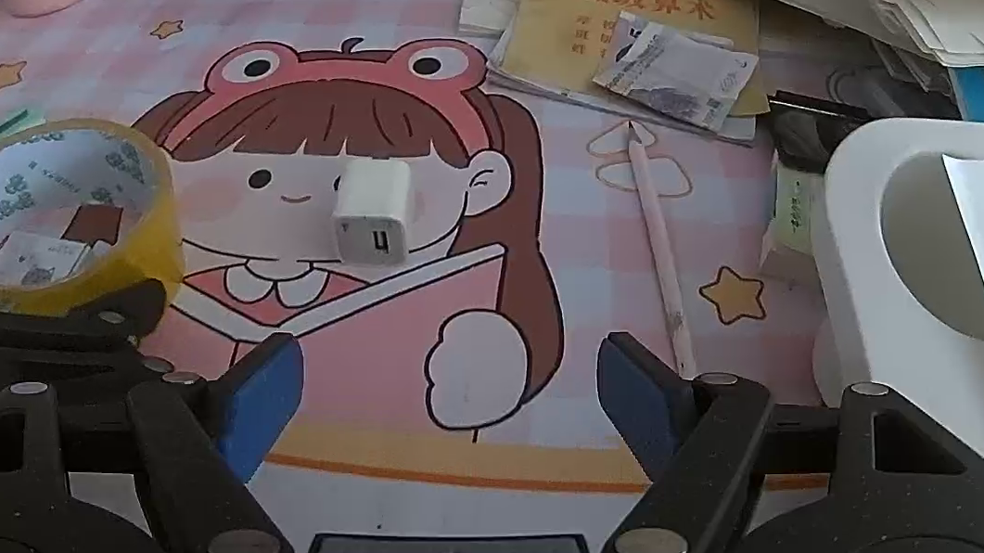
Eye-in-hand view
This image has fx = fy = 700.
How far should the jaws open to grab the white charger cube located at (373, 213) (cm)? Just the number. 2.6
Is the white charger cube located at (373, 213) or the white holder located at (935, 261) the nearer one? white holder
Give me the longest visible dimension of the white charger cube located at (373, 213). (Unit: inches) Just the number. 1.5
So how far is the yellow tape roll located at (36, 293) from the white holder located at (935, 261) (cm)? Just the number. 25.7
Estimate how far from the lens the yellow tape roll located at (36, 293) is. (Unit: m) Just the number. 0.178
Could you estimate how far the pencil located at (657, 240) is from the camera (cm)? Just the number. 24.4
